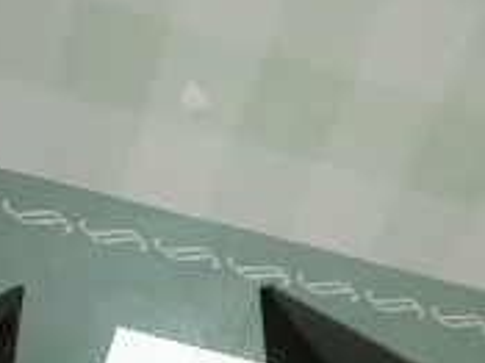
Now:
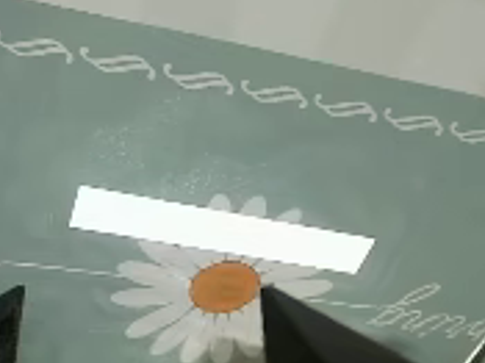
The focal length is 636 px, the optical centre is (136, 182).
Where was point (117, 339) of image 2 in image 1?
out of view
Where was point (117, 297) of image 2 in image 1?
out of view
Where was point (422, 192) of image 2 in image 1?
out of view
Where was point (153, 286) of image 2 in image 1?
out of view
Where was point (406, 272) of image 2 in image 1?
out of view
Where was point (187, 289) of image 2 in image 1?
out of view
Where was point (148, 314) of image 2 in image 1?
out of view
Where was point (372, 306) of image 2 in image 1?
out of view
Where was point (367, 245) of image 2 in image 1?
out of view
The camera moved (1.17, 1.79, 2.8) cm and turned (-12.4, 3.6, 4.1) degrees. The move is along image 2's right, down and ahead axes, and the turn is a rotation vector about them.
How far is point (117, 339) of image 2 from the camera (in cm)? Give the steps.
Same point in image 1: out of view, so can't triangulate
Estimated depth ≈ 36.1 cm
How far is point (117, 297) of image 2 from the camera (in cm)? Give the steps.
Same point in image 1: out of view, so can't triangulate
Estimated depth ≈ 34.3 cm
